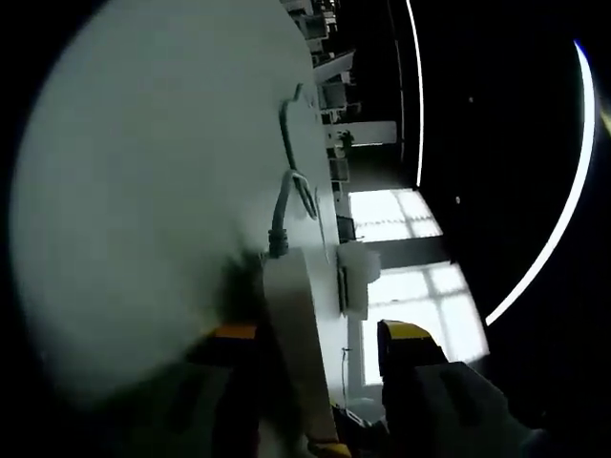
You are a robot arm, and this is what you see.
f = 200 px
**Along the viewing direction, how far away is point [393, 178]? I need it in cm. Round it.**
489cm

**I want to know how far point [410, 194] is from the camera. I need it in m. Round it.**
4.35m

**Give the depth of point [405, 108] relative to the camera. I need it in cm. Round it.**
412cm

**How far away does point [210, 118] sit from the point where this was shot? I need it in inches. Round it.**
3in

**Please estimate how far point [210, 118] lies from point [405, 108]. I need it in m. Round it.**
5.54m

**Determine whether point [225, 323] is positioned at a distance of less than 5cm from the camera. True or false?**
False

